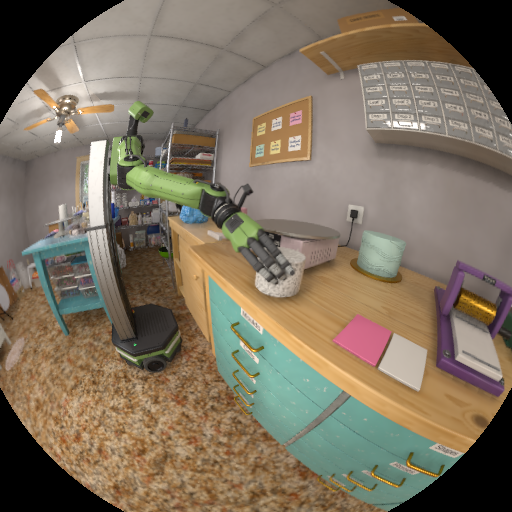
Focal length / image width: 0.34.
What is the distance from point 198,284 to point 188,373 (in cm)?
62.7

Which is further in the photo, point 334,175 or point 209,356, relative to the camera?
point 209,356

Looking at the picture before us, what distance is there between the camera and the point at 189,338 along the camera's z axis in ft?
4.005

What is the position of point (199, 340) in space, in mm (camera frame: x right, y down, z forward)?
(-450, 673, 1219)

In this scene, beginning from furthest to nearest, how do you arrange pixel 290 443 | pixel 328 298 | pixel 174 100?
1. pixel 174 100
2. pixel 290 443
3. pixel 328 298

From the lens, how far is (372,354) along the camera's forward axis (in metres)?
0.183

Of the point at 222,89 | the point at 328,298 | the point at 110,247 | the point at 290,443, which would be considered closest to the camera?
the point at 328,298

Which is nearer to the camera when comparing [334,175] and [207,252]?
[207,252]

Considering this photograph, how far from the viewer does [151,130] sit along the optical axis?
2.133 metres

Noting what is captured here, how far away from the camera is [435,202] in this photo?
0.398 metres

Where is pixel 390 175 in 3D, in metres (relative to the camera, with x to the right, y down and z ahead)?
(0.586, -0.351, 0.537)

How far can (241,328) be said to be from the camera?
50.1cm

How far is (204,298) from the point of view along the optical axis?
939 mm

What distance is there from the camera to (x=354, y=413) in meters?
0.199

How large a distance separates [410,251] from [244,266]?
0.690 metres

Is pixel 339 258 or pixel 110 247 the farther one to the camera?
pixel 110 247

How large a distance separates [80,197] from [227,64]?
11.527 ft

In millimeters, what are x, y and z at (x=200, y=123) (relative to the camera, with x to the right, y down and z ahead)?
(-877, -2094, 2082)

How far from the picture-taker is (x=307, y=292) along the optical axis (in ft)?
1.196

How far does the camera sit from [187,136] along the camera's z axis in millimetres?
1457

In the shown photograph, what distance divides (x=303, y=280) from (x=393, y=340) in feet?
0.847

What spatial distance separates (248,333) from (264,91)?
65.91 inches

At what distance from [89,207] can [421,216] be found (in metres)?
1.455
